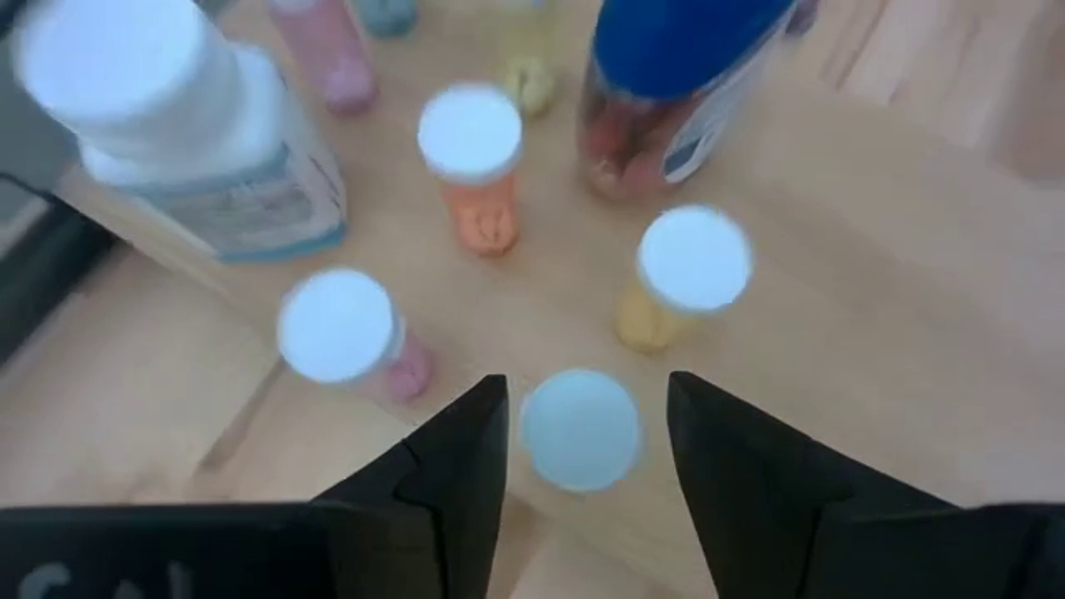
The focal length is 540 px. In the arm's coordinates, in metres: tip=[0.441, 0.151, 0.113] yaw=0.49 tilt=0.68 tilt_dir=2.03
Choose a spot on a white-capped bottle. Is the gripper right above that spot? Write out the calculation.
White-capped bottle: at (579, 428)
Where the gripper would land: (584, 403)
Error right in the picture: about -0.001 m
Error up in the picture: about -0.005 m
Picture right, in the arm's axes = (cos(yaw), sin(yaw)) = (cos(0.49), sin(0.49)) = (0.882, 0.471)
Picture up, in the arm's axes = (-sin(yaw), cos(yaw)) = (-0.471, 0.882)
Move = error right * picture right + error up * picture up = -0.001 * (0.882, 0.471) + (-0.005) * (-0.471, 0.882) = (0.001, -0.005) m
Goal = tip + move = (0.441, 0.151) + (0.001, -0.005) = (0.442, 0.146) m
Distance to move = sqrt(0.001^2 + (-0.005)^2) = 0.005 m
Lined up (within 0.02 m)? 0.005 < 0.02, so yes
